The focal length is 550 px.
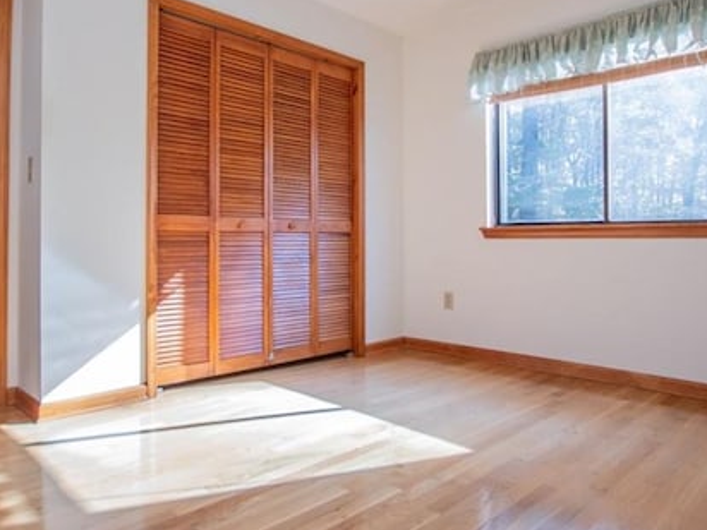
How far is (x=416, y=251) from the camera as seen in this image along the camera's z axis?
13.4ft

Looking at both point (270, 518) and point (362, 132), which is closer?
point (270, 518)

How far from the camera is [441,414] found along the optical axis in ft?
8.40

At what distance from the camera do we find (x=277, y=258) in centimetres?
336

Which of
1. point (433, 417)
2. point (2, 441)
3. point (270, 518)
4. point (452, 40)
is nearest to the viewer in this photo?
point (270, 518)

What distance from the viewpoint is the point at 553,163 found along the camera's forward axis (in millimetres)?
3407

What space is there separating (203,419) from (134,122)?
1454mm

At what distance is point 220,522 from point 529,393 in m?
1.88

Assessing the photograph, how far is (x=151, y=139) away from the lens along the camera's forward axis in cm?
269

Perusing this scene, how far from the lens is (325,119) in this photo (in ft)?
11.9

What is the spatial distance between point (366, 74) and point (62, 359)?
2.65 meters

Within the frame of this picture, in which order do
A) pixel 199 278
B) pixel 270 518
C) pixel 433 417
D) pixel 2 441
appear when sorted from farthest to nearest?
1. pixel 199 278
2. pixel 433 417
3. pixel 2 441
4. pixel 270 518

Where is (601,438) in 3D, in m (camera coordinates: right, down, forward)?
(0.98, 0.69, 2.28)

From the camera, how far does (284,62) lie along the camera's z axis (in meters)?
3.34

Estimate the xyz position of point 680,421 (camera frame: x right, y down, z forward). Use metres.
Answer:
(1.42, 0.68, 2.51)

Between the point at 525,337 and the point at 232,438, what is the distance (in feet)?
6.68

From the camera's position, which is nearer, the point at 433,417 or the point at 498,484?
the point at 498,484

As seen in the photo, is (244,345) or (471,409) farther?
(244,345)

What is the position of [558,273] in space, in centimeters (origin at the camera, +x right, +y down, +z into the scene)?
(122, 5, 335)

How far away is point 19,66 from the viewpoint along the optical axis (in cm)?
251

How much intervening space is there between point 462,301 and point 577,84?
1.53 metres

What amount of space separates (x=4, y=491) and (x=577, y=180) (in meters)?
3.15

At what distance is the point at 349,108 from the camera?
378 cm
